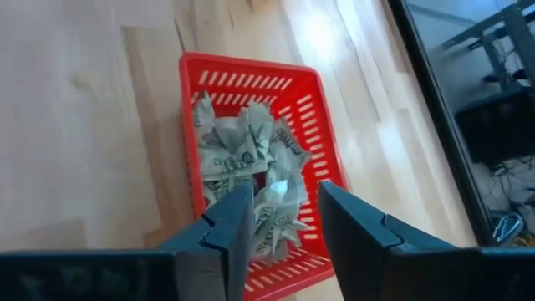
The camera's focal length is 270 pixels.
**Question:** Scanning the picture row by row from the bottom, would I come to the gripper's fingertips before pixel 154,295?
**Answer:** No.

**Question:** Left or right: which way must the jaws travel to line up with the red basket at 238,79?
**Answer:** left

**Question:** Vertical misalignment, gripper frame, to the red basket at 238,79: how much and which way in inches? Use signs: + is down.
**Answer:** -1.3

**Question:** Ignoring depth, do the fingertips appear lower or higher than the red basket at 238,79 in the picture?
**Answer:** Lower.

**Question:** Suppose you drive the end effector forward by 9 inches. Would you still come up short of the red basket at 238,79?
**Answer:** No.

